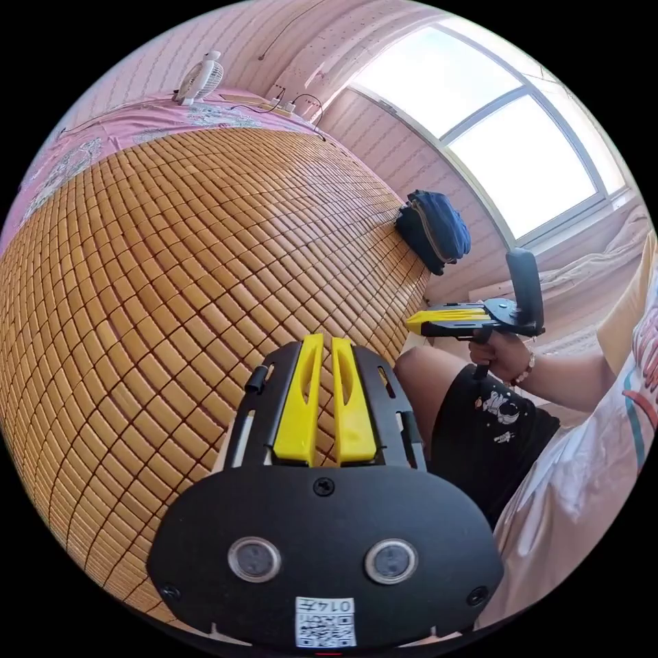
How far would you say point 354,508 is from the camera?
40mm

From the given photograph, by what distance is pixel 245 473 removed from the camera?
4.7 centimetres

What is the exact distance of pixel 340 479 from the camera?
0.047m

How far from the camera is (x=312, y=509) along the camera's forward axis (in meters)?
0.039
